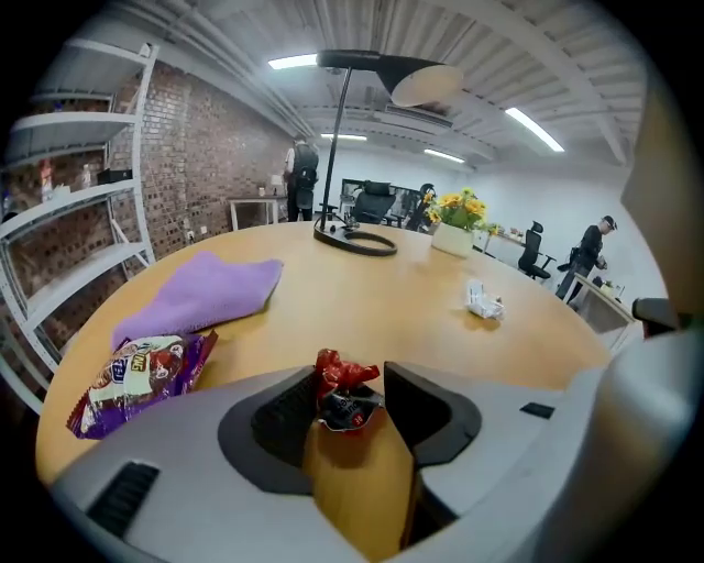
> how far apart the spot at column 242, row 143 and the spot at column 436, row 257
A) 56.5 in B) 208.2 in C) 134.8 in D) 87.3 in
C
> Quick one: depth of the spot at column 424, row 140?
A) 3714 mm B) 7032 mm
A
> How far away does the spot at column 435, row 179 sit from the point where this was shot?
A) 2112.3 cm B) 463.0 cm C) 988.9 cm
B
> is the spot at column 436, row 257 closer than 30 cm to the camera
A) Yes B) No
B
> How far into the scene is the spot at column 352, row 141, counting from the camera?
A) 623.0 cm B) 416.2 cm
B
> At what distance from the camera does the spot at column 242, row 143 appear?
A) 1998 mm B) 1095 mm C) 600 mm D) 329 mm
A
